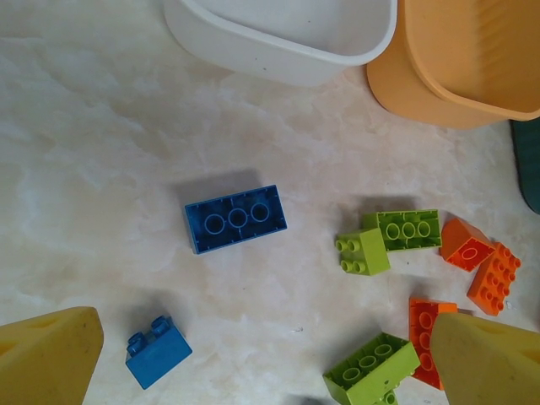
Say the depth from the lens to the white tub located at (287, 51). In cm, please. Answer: Approx. 19.9 cm.
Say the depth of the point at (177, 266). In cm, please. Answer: Approx. 22.2 cm.
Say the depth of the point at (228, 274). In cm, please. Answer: Approx. 23.3 cm.
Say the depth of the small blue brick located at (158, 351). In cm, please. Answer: Approx. 18.3 cm.
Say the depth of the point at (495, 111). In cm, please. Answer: Approx. 25.3 cm.
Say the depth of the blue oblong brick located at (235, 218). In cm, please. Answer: Approx. 22.2 cm.
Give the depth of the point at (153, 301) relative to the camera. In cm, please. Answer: Approx. 21.4 cm.
